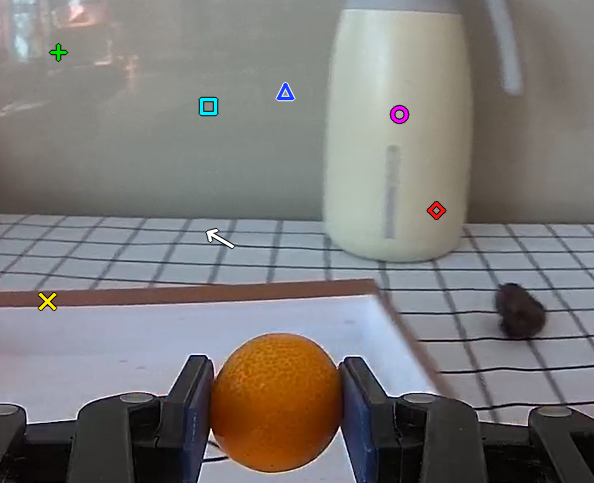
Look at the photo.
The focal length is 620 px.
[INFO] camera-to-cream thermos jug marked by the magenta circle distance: 49.6 cm.
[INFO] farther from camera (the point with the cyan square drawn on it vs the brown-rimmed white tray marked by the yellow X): The point with the cyan square drawn on it.
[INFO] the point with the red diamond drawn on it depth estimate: 52.7 cm.
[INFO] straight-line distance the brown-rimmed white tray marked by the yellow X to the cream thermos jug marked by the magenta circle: 30.8 cm.
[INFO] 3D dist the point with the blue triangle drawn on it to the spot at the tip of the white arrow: 16.9 cm.
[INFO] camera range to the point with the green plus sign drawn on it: 63.2 cm.
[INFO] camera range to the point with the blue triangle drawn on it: 63.8 cm.
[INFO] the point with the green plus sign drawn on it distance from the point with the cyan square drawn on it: 18.4 cm.
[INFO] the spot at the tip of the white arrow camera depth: 61.0 cm.
